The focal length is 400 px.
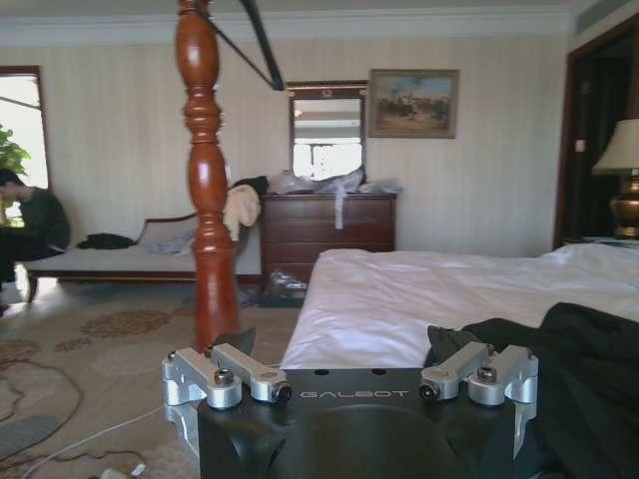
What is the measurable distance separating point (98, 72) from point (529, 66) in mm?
4066

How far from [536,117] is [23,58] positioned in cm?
492.9

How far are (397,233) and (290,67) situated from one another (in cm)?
187.6

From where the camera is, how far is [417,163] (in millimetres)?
3744

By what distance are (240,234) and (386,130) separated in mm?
1679

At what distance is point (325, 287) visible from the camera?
1.237 m

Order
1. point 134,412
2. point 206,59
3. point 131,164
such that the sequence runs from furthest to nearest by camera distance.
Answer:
point 131,164, point 134,412, point 206,59

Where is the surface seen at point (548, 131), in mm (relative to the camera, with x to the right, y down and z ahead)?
(2122, -1064, 3651)

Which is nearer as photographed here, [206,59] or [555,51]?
[206,59]

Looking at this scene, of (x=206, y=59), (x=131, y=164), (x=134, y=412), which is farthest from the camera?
(x=131, y=164)

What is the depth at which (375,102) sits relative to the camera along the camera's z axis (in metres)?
3.668

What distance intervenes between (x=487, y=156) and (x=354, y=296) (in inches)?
123.57

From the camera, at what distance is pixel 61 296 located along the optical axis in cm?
346.3

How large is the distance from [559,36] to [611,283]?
10.674 ft

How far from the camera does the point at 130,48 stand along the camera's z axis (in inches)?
145.99

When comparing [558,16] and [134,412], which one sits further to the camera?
[558,16]

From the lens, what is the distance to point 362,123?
366.1 cm

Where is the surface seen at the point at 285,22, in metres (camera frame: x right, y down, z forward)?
(-0.341, -2.062, 3.616)

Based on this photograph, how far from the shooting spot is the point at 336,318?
93.3 cm

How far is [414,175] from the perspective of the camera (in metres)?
3.760

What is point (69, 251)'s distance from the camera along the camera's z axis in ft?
11.255

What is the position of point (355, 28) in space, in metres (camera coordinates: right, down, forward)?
(0.314, -1.995, 3.598)

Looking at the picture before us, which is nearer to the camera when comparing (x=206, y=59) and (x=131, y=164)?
(x=206, y=59)
